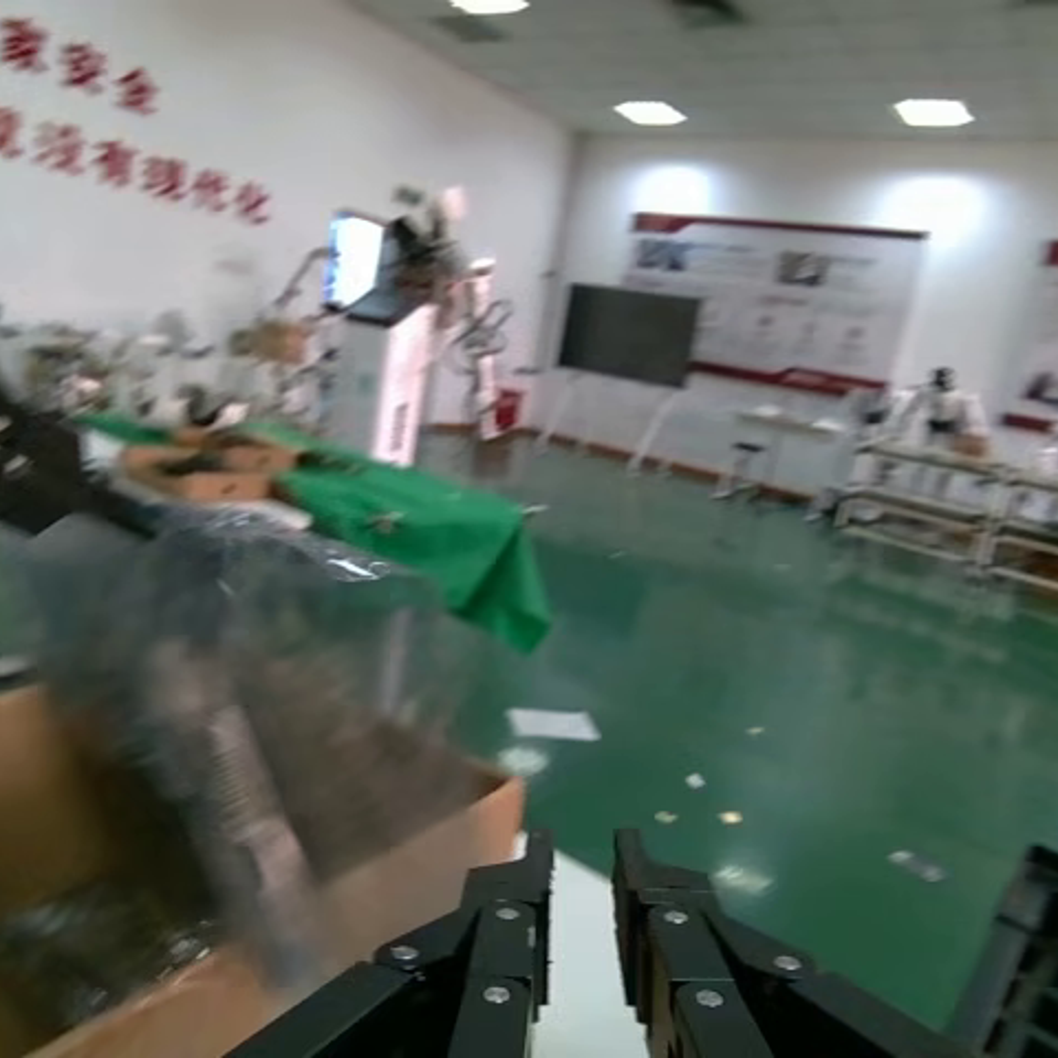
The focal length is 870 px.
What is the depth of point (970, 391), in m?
7.11
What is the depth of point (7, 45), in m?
5.58
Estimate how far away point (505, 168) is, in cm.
907.6
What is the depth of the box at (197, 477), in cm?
174.0
